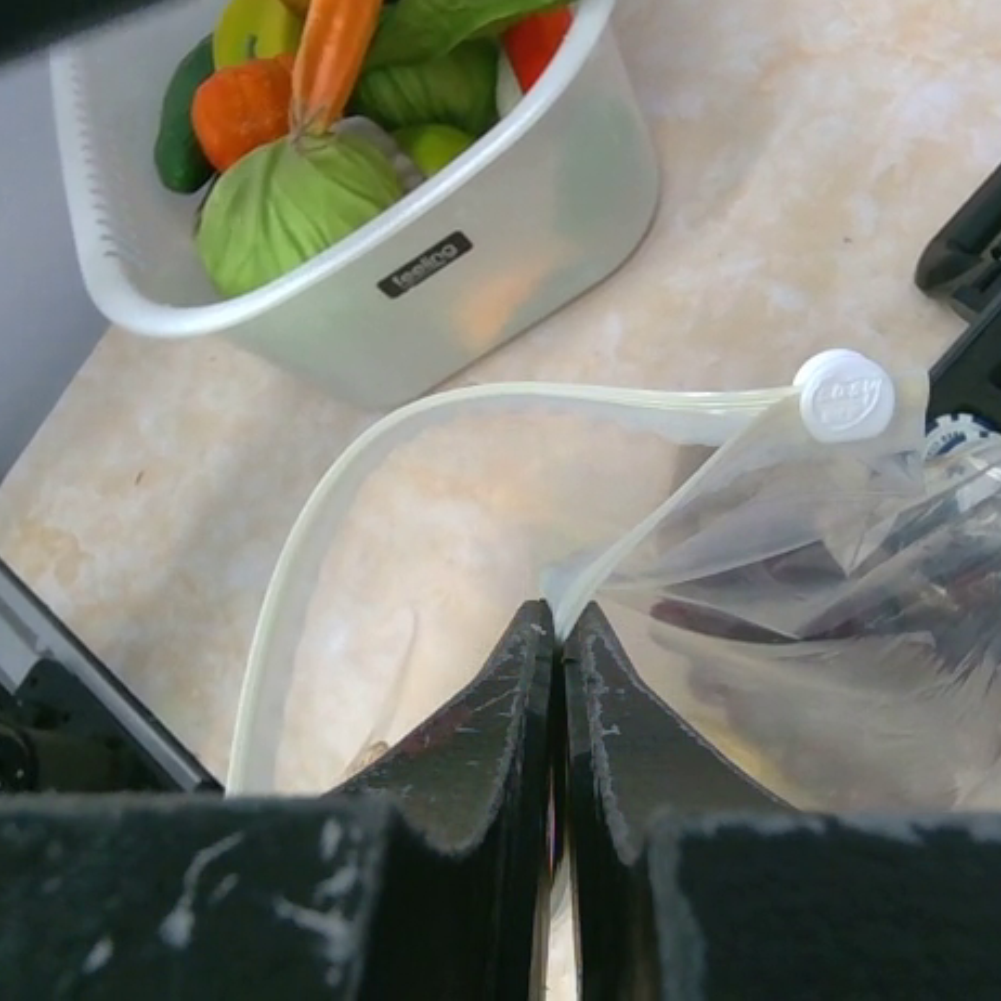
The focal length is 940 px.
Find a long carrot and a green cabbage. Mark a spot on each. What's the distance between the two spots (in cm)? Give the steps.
Long carrot: pixel (360, 9), depth: about 38.5 cm
Green cabbage: pixel (308, 187), depth: about 41.1 cm
Offset in the image plane: about 7.1 cm
Depth offset = 41.1 - 38.5 = 2.6 cm
Distance = sqrt(offset in the image plane^2 + depth offset^2) = sqrt(7.1^2 + 2.6^2) = 7.6 cm
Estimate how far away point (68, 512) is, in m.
0.610
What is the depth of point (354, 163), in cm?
42.7
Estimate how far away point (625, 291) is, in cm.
49.5
